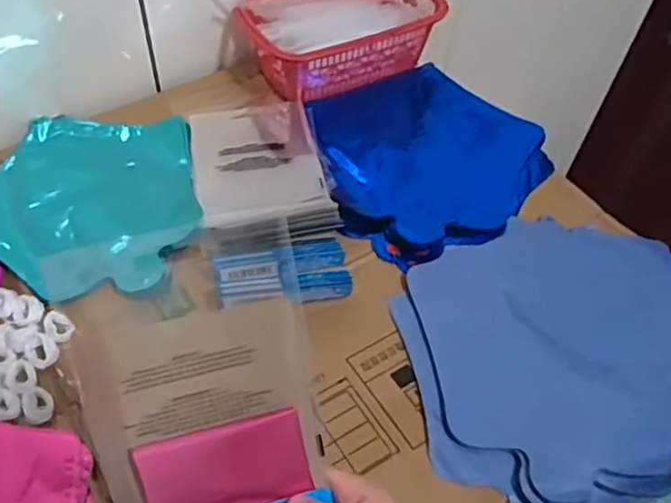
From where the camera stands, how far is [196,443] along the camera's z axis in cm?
33.3

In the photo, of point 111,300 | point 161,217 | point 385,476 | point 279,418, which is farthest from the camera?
point 161,217

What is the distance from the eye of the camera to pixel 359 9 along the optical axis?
799mm

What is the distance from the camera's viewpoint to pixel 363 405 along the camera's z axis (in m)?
0.510

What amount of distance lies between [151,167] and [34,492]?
340 mm

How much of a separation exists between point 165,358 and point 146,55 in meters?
0.387

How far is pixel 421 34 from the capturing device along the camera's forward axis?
72.7cm

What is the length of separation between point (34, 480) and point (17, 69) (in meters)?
0.430

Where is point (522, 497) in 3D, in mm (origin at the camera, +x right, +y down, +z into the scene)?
(136, 181, 476)

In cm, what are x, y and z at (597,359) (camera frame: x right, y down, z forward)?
(21.6, 9.1, 55.3)

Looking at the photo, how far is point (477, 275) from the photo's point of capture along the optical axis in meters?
0.596

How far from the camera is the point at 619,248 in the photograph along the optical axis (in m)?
0.621

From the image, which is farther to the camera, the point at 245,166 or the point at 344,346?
the point at 245,166

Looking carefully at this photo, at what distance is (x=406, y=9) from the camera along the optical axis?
78.0 centimetres

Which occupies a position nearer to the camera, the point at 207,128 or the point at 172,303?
the point at 172,303

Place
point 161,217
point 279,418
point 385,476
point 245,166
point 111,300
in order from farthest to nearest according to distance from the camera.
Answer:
1. point 245,166
2. point 161,217
3. point 111,300
4. point 385,476
5. point 279,418

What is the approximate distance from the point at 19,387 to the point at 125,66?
0.402 metres

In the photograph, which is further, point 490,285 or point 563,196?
point 563,196

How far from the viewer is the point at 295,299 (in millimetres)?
534

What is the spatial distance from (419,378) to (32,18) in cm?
51.5

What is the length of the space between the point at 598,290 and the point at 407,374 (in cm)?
19.1

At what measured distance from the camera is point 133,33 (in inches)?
27.67

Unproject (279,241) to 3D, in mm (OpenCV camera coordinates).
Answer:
(-50, -8, 563)
